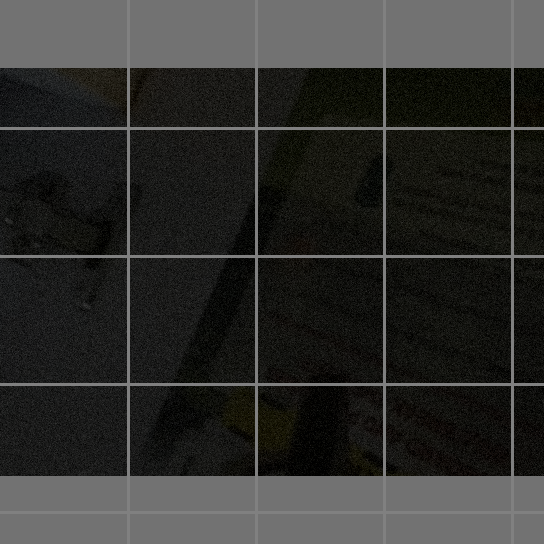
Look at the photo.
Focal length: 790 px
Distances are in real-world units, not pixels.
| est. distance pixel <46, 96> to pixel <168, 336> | 0.172m. |
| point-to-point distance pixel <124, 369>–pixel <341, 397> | 0.221m. |
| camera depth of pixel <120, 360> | 0.354m. |
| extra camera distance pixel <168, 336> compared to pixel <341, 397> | 0.196m. |
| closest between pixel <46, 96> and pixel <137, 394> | Pixel <137, 394>. |
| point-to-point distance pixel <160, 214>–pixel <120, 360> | 0.067m. |
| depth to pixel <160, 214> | 0.367m. |
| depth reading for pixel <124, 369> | 0.351m. |
